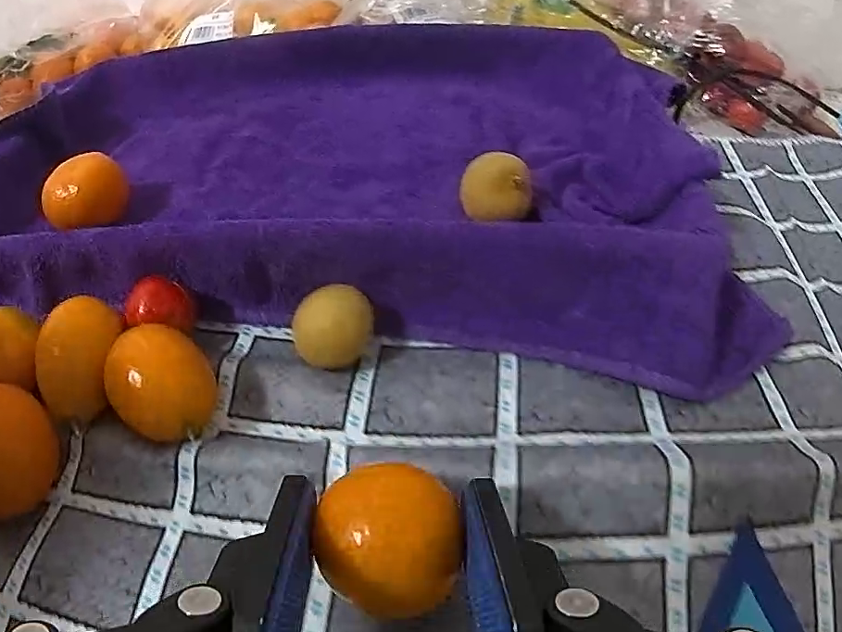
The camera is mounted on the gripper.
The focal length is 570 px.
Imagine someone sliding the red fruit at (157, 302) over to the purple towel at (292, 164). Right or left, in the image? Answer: right
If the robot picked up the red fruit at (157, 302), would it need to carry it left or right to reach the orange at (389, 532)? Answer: right
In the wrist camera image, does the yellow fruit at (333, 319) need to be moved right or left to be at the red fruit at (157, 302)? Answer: left
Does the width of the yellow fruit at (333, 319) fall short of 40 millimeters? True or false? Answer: True
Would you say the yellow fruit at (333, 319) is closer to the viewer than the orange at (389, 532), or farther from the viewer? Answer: farther
